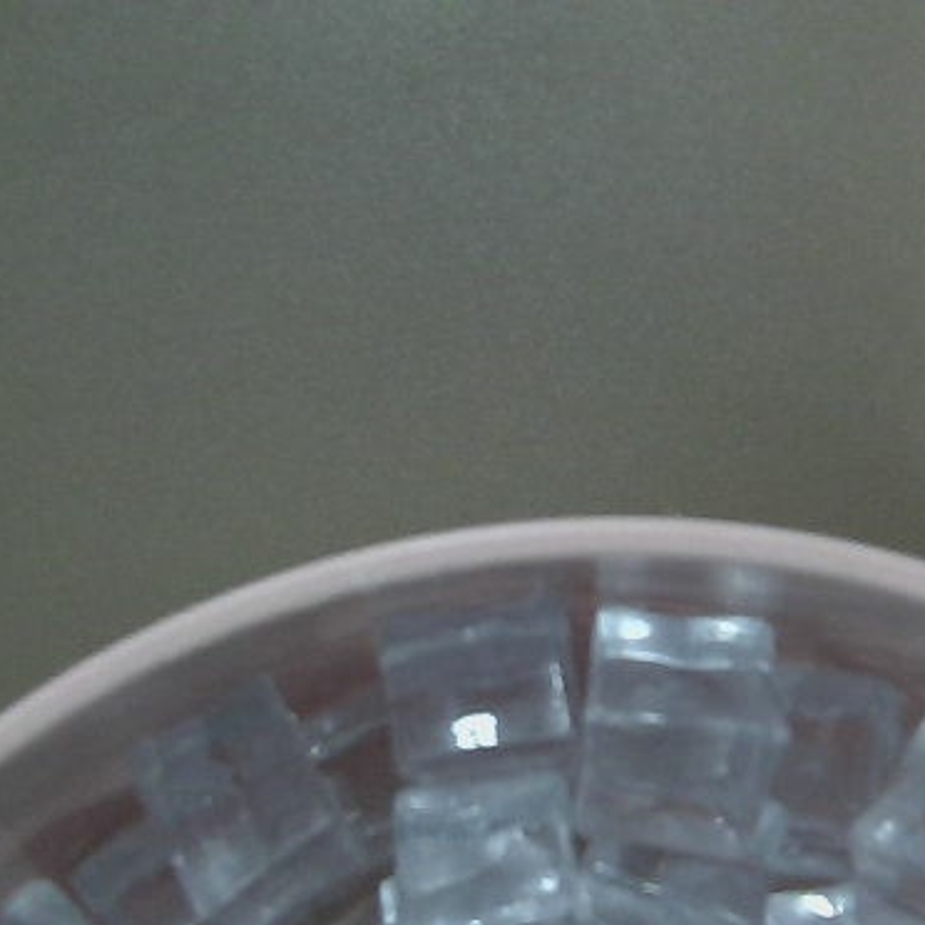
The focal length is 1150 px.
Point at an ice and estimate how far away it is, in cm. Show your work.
Pixel: (685, 727)
Opposite edges: (673, 850), (696, 617)
Size in pixels = sqrt((696 - 673)^2 + (850 - 617)^2) = 234 px
Actual size ≈ 2.9 cm
Distance from the camera = focal length * actual size / size in pixels = 1150 * 2.9 / 234 = 14.3 cm
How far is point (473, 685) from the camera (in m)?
0.134
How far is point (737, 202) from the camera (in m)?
0.201
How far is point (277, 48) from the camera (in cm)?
19.8
